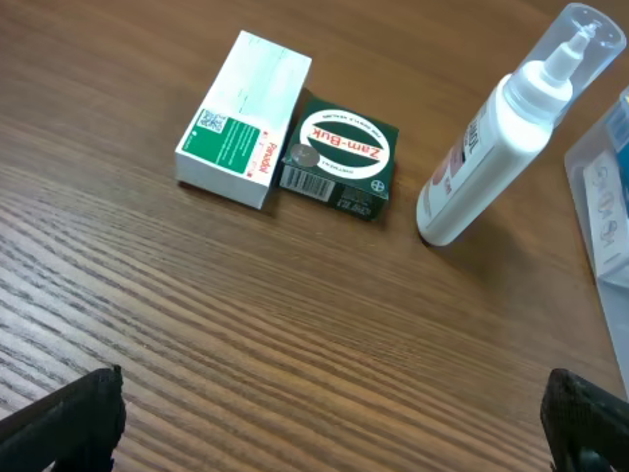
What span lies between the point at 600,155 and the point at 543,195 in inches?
2.08

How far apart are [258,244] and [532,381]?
0.17m

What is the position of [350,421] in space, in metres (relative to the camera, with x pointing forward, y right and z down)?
(0.203, 0.017, 0.087)

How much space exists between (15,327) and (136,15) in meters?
0.23

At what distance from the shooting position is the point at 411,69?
370mm

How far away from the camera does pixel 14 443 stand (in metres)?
0.07

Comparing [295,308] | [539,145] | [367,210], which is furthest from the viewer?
[367,210]

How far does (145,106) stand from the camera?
27.1 centimetres

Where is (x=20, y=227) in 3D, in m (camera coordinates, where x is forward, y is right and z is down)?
(0.212, -0.139, -0.004)

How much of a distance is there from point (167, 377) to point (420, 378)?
12.3 cm

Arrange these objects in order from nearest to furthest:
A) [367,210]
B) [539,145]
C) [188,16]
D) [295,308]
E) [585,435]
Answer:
[585,435], [539,145], [295,308], [367,210], [188,16]

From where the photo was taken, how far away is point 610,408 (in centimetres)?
7.1

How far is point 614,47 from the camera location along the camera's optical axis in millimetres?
173

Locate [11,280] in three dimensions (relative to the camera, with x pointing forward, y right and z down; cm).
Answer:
(19.9, -13.5, 2.0)

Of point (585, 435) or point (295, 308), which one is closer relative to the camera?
point (585, 435)

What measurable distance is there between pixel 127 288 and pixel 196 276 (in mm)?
32

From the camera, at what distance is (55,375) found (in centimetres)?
18.3

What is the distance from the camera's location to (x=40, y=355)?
186 millimetres

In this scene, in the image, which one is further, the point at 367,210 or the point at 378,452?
the point at 367,210

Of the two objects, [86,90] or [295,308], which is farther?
[86,90]

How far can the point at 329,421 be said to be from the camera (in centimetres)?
20.1

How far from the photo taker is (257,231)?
0.801 ft

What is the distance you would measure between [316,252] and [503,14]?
0.40m
